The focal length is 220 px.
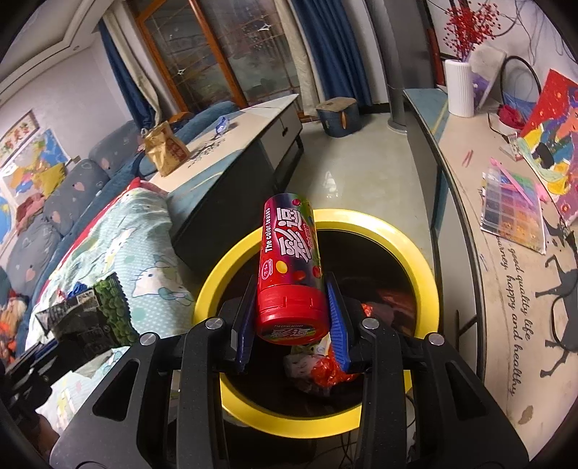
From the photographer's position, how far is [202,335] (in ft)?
0.227

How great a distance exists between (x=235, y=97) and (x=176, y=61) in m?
0.965

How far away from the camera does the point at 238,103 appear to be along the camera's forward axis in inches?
83.00

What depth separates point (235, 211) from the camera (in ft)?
2.727

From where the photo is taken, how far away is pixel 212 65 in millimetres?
1845

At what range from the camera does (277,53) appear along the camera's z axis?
1674 millimetres

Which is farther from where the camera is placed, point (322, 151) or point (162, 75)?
point (162, 75)

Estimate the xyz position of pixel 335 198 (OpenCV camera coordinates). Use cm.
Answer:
(23.4, -15.8, 108.9)

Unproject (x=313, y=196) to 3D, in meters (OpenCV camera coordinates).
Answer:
(0.127, -0.175, 1.158)

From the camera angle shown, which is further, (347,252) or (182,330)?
(347,252)

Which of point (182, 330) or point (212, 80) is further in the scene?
point (212, 80)

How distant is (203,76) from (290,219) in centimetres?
272.4

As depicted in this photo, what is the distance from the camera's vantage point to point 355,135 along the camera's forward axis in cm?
148.5

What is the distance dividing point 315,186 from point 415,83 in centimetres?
102.3

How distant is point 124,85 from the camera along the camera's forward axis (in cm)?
172.2

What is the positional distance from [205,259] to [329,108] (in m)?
1.335

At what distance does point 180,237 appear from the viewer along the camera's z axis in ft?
1.889

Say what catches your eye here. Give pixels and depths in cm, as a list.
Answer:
- coffee table (260, 119): 108.1 cm
